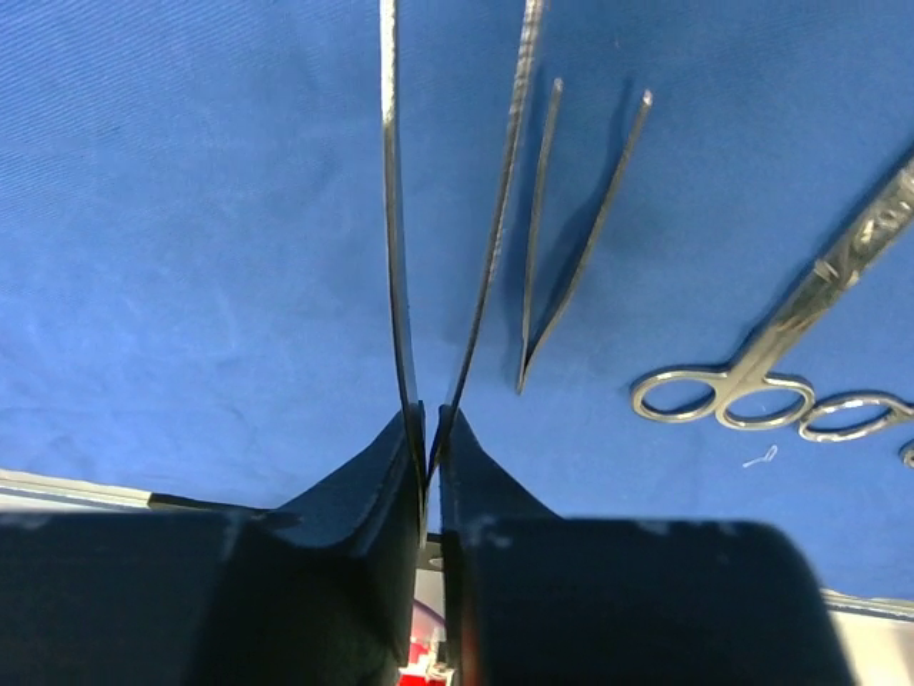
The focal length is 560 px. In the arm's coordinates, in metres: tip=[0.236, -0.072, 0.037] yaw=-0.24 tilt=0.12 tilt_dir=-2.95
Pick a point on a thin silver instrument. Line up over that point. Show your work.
Thin silver instrument: at (887, 217)
Going straight down, the gripper lands at: (446, 344)
Gap right in the image ≈ 0.088 m
Gap up in the image ≈ 0.059 m
Image right, in the arm's axes = (cos(yaw), sin(yaw)) = (cos(-0.24), sin(-0.24)) = (0.971, -0.238)
Image up, in the arm's axes = (-sin(yaw), cos(yaw)) = (0.238, 0.971)
Move = gap right * image right + gap up * image up = 0.088 * (0.971, -0.238) + 0.059 * (0.238, 0.971) = (0.099, 0.036) m
Goal = tip + move = (0.236, -0.072) + (0.099, 0.036) = (0.335, -0.036) m
Distance to move = sqrt(0.099^2 + 0.036^2) = 0.105 m
Lined up already (within 0.02 m)? 0.105 >= 0.02, so no
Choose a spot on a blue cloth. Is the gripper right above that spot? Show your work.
Blue cloth: at (194, 329)
Going straight down, the gripper lands at: (446, 344)
Gap right in the image ≈ -0.078 m
Gap up in the image ≈ -0.004 m
Image right, in the arm's axes = (cos(yaw), sin(yaw)) = (cos(-0.24), sin(-0.24)) = (0.971, -0.238)
Image up, in the arm's axes = (-sin(yaw), cos(yaw)) = (0.238, 0.971)
Move = gap right * image right + gap up * image up = -0.078 * (0.971, -0.238) + (-0.004) * (0.238, 0.971) = (-0.077, 0.015) m
Goal = tip + move = (0.236, -0.072) + (-0.077, 0.015) = (0.159, -0.057) m
Distance to move = sqrt((-0.077)^2 + 0.015^2) = 0.078 m
Lined up (within 0.02 m)? 0.078 >= 0.02, so no
